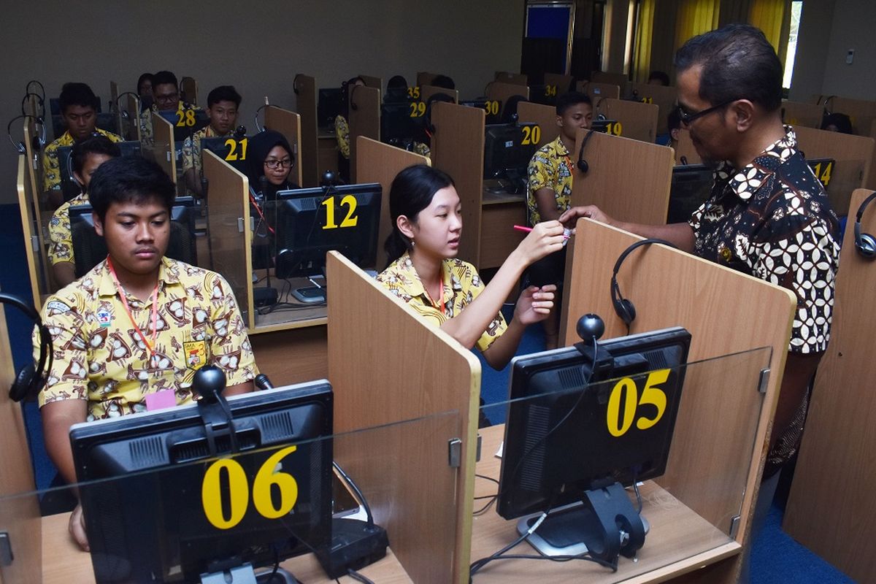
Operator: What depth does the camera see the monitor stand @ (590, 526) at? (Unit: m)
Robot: That's 2.355 m.
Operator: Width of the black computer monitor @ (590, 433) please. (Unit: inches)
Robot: Just about 17.2 in.
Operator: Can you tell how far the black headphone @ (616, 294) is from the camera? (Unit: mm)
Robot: I'd estimate 2592 mm.
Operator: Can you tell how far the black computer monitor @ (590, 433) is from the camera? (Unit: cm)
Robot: Around 223.7 cm.
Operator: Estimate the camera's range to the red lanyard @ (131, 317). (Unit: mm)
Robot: Looks like 2679 mm.
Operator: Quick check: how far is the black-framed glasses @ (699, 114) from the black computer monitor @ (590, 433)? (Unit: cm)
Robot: 74.7 cm or so.
